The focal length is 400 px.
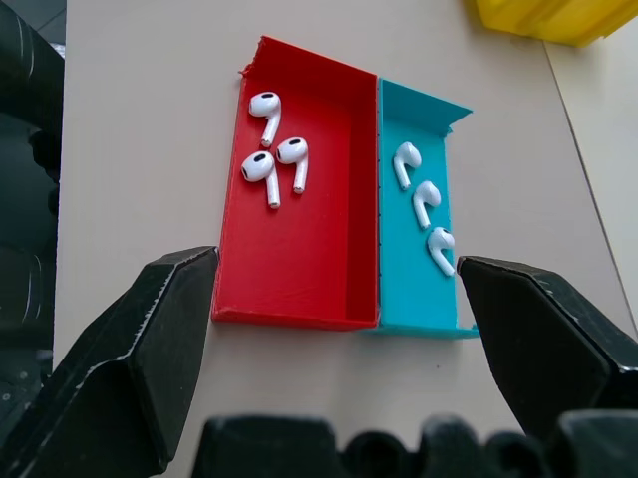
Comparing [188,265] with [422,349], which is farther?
[422,349]

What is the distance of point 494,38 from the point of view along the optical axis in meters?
0.348

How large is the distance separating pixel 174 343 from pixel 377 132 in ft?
0.585

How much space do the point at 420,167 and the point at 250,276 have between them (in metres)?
0.136

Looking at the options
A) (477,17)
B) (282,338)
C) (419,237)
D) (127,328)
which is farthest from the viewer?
(477,17)

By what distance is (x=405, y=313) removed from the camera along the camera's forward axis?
221mm

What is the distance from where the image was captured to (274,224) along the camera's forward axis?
0.212 m

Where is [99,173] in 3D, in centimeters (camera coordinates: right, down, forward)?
(-10.4, -3.1, 18.9)

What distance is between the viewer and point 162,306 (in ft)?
0.219

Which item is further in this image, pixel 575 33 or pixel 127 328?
pixel 575 33

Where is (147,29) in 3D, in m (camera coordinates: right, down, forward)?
(-0.096, -0.120, 0.224)

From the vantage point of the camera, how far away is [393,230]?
237 mm

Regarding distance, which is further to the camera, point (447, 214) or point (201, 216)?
point (447, 214)

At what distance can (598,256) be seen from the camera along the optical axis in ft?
0.996

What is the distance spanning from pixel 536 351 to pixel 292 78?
20.2cm

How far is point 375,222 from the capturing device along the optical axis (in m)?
0.203

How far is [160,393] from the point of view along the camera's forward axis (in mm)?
65

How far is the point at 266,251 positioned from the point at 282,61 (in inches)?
4.17

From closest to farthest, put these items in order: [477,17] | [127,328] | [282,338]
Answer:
[127,328]
[282,338]
[477,17]

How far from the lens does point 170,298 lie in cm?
7.0

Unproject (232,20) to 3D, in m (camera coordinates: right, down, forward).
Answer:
(-0.052, -0.139, 0.249)

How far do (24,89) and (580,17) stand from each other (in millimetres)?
579

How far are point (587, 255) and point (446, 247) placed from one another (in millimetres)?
142
